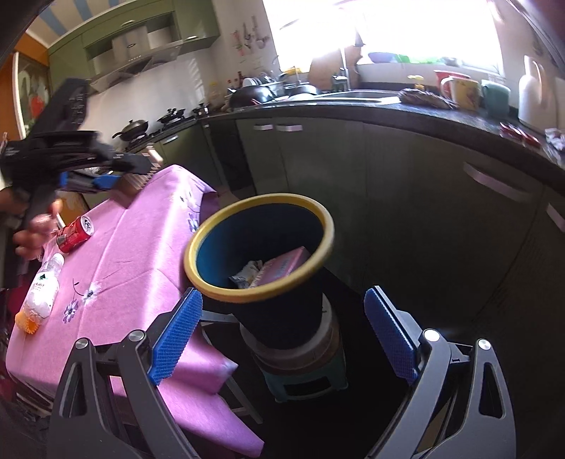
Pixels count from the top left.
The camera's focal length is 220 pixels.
[request] Calculate the distance from the point at (x=385, y=336) to the pink box at pixel (x=285, y=264). [meters]
[reply] 0.27m
[request] Taking depth into account, what's the distance between the point at (x=330, y=94) and the point at (x=167, y=172)? [meters]
[reply] 0.73m
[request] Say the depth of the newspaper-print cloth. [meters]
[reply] not in the image
[request] I want to know how far the point at (x=260, y=260) is from the small green stool at pixel (x=310, y=374). [meters]
[reply] 0.32m
